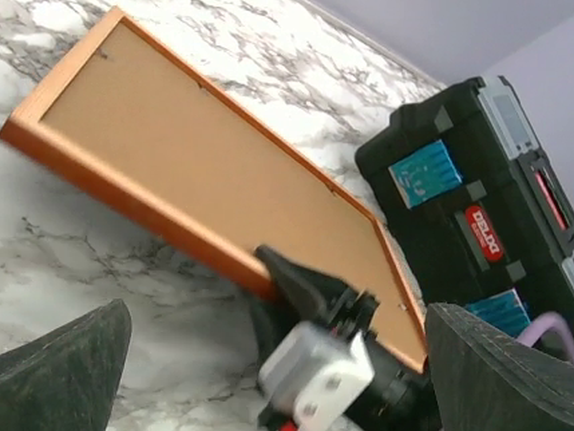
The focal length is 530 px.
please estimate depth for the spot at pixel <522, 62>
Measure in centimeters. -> 110.0 cm
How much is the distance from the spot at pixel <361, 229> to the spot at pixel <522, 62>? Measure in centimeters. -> 67.8 cm
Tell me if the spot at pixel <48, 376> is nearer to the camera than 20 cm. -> Yes
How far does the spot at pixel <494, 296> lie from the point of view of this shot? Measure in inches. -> 27.1 in
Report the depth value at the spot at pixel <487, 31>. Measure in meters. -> 1.053 m
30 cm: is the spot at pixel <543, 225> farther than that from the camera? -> Yes
